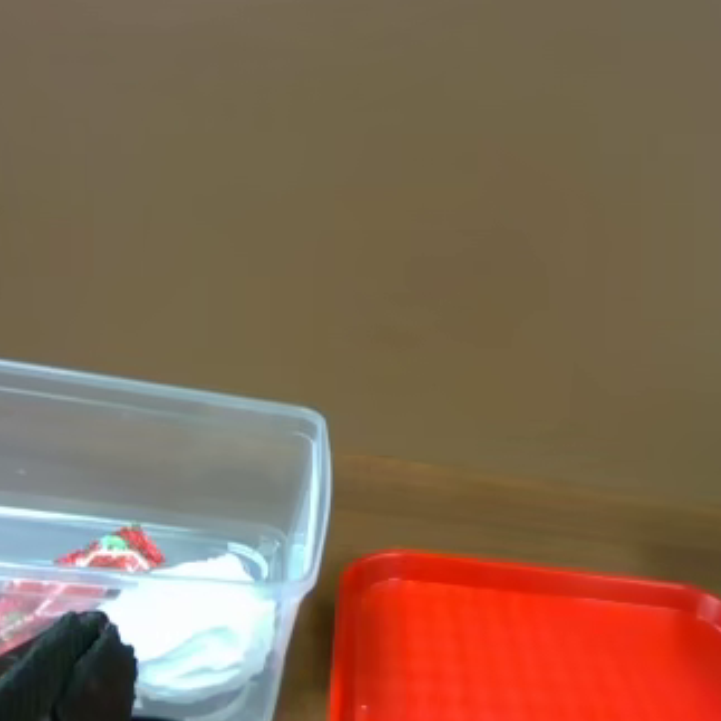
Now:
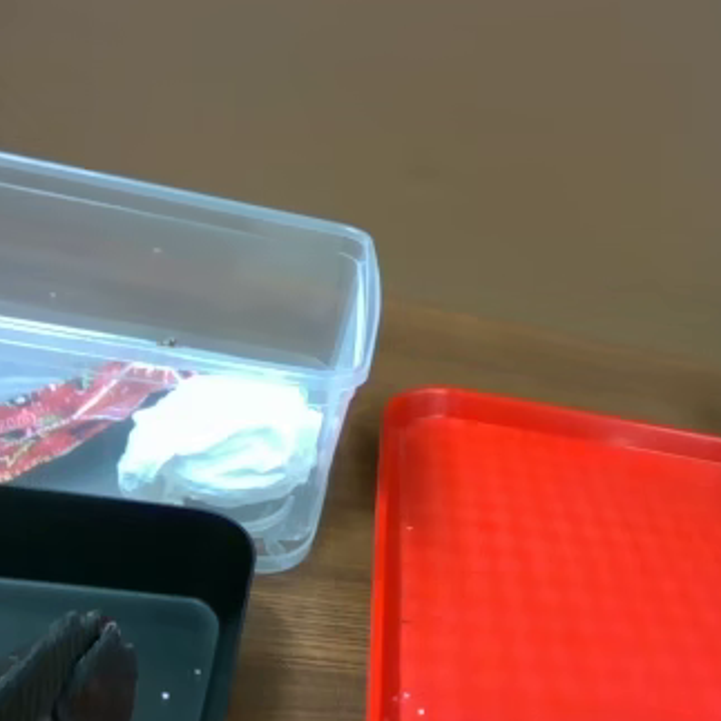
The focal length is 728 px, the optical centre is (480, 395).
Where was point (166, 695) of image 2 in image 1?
out of view
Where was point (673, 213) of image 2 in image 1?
[612, 363]
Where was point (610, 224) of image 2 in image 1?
[554, 375]
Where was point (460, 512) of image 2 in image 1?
[414, 684]
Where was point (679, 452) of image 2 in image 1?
[627, 600]
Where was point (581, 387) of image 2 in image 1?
[533, 535]
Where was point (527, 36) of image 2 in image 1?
[469, 216]
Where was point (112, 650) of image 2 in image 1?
on the gripper
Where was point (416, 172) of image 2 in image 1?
[370, 337]
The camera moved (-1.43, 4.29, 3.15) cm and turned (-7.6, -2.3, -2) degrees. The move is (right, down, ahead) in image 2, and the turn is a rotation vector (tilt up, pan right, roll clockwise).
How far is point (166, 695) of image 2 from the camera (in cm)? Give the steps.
Match in image 1: out of view, so can't triangulate
Depth: about 26.2 cm
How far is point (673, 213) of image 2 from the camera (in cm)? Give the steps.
Match in image 1: (612, 363)
Lens distortion: small
With the camera's turn undone = (612, 363) rotated by (7.6, 2.3, 2) degrees = (647, 270)
Disparity in y = 270 - 213 = 57 px
Pixels from centre = 270 - 395 = -125 px
Depth = (focal length * move down - pixels from centre * move ahead) / disparity = (728 * 4.29 - (-125) * 3.15) / 57 = (3123.12 - (-393.75)) / 57 = 3516.87 / 57 = 61.7 cm
